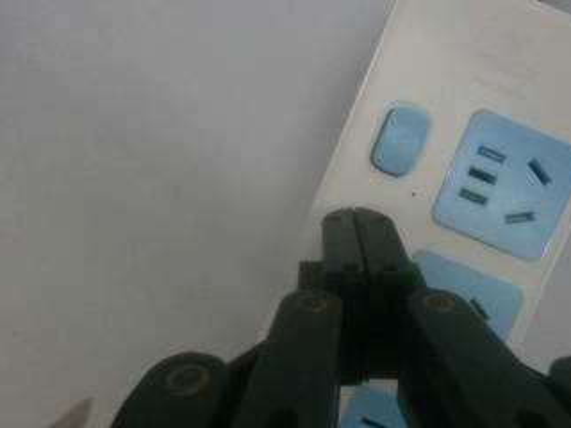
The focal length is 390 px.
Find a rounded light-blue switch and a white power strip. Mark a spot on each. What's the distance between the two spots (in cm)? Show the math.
Rounded light-blue switch: at (400, 141), depth ≈ 10.8 cm
White power strip: at (514, 134), depth ≈ 10.8 cm
Difference in the image plane ≈ 3.2 cm
Depth difference = 10.8 − 10.8 = 0.0 cm
Straight-line distance = √(difference in the image plane² + depth difference²) = √(3.2² + 0.0²) = 3.2 cm
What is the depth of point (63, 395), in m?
0.146
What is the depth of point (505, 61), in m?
0.108
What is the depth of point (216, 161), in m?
0.140
